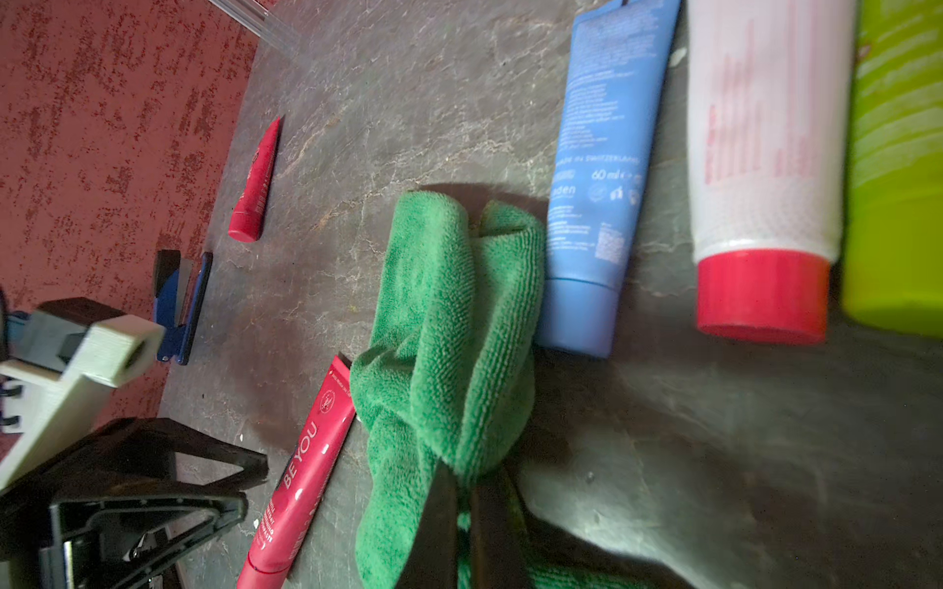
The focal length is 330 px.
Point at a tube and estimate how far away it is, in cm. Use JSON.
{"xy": [300, 474], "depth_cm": 21.6}
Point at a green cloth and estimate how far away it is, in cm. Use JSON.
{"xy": [449, 316], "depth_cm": 11.7}
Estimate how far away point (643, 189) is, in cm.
12.5
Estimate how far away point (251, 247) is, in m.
0.41
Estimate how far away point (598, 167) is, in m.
0.12
